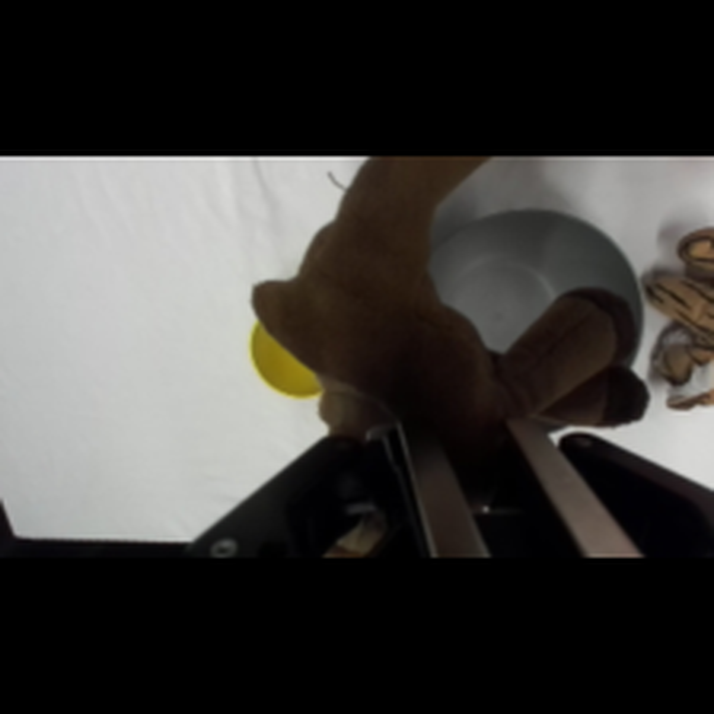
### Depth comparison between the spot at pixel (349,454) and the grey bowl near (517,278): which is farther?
The grey bowl near (517,278).

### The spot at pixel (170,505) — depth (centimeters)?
47.2 centimeters.

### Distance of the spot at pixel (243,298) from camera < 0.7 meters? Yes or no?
Yes.

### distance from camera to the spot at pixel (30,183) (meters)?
0.378 meters.

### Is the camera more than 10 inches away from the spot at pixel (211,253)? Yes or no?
Yes.

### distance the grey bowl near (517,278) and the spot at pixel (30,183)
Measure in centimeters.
47.4 centimeters.

